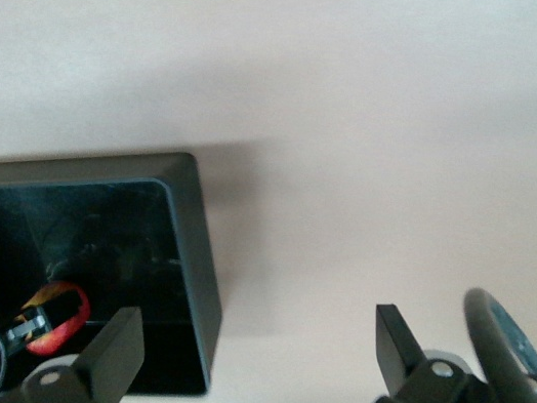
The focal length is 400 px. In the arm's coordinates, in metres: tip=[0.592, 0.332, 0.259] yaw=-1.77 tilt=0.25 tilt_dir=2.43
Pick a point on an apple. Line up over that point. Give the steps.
Apple: at (51, 341)
Spot straight below the gripper: (302, 142)
Gap right in the image ≈ -0.260 m
Gap up in the image ≈ -0.201 m
Image right, in the arm's axes = (cos(yaw), sin(yaw)) = (cos(-1.77), sin(-1.77)) = (-0.198, -0.980)
Image up, in the arm's axes = (-sin(yaw), cos(yaw)) = (0.980, -0.198)
Move = gap right × image right + gap up × image up = -0.260 × (-0.198, -0.980) + (-0.201) × (0.980, -0.198) = (-0.146, 0.295) m
Target = tip + move = (0.592, 0.332) + (-0.146, 0.295) = (0.446, 0.627) m
Distance to move = √((-0.146)² + 0.295²) = 0.329 m
Lined up before moving (within 0.02 m)? 0.329 ≥ 0.02, so no
